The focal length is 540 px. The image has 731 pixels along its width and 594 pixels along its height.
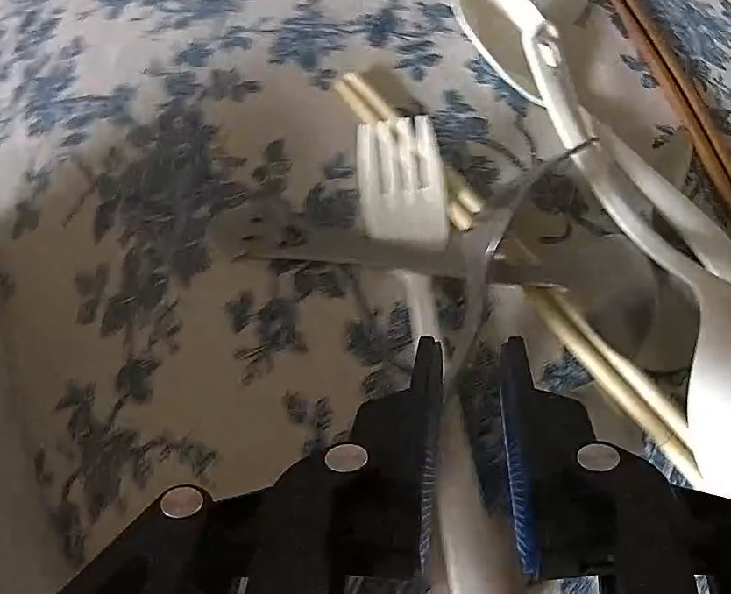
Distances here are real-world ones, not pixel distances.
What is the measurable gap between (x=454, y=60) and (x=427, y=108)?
0.029 metres

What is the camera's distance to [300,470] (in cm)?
8.4

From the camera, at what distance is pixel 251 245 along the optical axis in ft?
0.574

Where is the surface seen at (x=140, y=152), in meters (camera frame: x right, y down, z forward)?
(-0.092, -0.054, 0.198)

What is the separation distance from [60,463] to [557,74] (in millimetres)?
221

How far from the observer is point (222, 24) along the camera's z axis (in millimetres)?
223

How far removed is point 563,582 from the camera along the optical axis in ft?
0.405

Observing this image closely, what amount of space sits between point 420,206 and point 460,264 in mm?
22

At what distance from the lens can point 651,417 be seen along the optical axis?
13.2 cm

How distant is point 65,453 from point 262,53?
173 millimetres

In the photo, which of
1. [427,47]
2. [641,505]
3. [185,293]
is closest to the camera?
[641,505]

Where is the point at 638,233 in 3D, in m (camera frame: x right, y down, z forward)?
(0.084, -0.018, 0.151)

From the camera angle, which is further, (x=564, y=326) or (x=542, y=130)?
(x=542, y=130)

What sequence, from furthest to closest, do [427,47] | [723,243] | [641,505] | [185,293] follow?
1. [427,47]
2. [185,293]
3. [723,243]
4. [641,505]

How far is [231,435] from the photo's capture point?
15.2cm

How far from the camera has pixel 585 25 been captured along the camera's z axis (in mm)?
197

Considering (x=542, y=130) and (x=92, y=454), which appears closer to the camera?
(x=92, y=454)

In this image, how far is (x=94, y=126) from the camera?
0.209 m

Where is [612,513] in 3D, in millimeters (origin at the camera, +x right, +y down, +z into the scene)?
(33, 32, 67)

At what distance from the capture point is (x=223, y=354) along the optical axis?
0.531ft

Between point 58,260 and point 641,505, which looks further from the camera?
point 58,260

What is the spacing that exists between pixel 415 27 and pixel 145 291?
150 mm

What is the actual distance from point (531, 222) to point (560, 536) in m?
0.115
